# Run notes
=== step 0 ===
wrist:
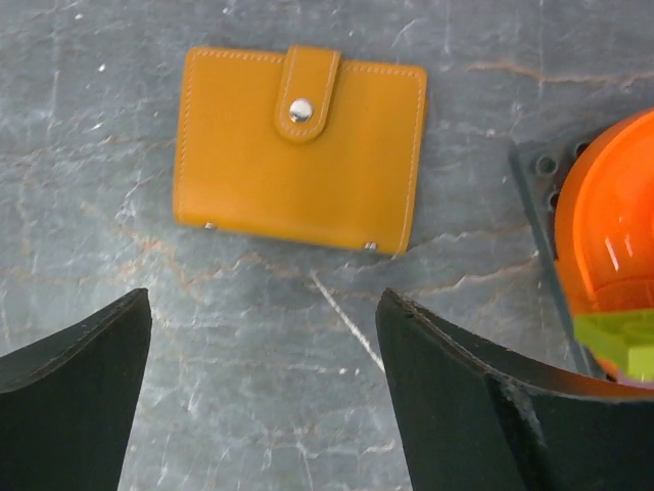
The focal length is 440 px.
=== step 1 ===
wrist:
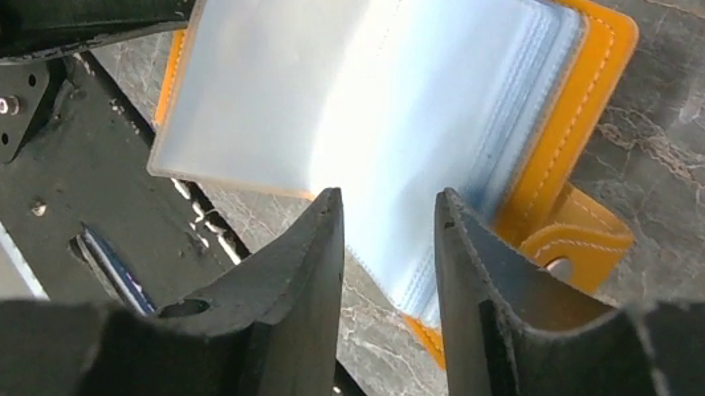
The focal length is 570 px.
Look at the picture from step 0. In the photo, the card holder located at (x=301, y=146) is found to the right of the gripper.
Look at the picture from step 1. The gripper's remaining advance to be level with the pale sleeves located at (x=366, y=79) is 1.8 inches.
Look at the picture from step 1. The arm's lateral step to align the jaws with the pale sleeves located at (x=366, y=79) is 0.3 inches to the left.
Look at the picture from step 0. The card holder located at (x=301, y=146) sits 7.4 inches from the camera.
